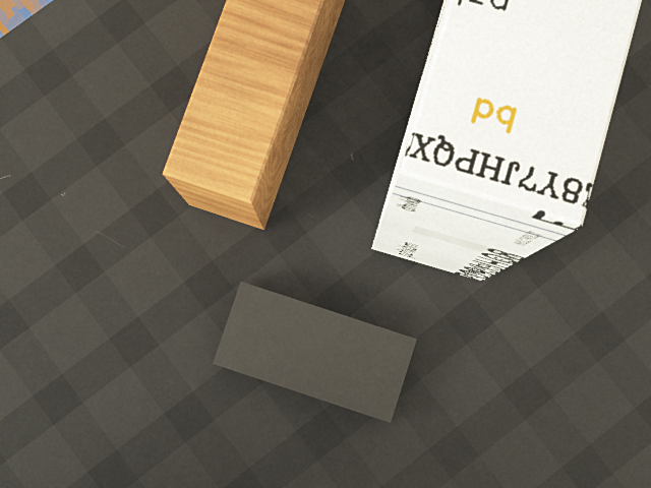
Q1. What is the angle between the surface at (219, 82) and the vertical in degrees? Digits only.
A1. 90

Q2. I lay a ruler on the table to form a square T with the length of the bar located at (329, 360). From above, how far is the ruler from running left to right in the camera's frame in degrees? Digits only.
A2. 71

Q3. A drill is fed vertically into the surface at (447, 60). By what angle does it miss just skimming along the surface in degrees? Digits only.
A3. 90

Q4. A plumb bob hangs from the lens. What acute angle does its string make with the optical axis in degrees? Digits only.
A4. 7

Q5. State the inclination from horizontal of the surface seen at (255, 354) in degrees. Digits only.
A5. 0

